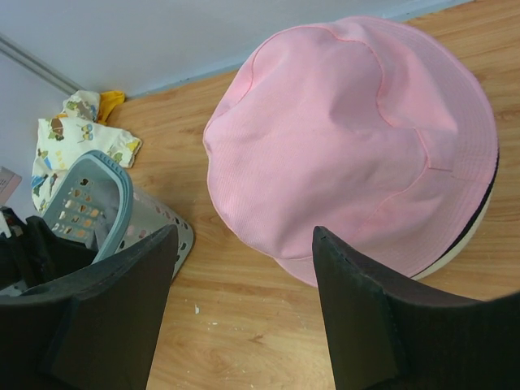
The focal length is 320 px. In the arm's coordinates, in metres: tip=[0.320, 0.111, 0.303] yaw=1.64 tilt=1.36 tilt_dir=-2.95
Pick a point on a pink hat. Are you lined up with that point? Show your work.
Pink hat: at (357, 138)
Going straight down, the gripper lands at: (369, 304)
Offset right in the picture ~ 0.054 m (measured in the arm's xy plane; from this camera angle, the point appears left of the landing spot)
Offset up in the picture ~ 0.056 m
Picture right, in the arm's axes = (cos(yaw), sin(yaw)) = (cos(1.64), sin(1.64)) = (-0.069, 0.998)
Picture up, in the arm's axes = (-sin(yaw), cos(yaw)) = (-0.998, -0.069)
Move = offset right * picture right + offset up * picture up = 0.054 * (-0.069, 0.998) + 0.056 * (-0.998, -0.069) = (-0.060, 0.050) m
Goal = tip + move = (0.320, 0.111) + (-0.060, 0.050) = (0.260, 0.161) m
Distance to move = sqrt((-0.060)**2 + 0.050**2) = 0.078 m
Lined up (within 0.02 m)? 0.078 >= 0.02, so no
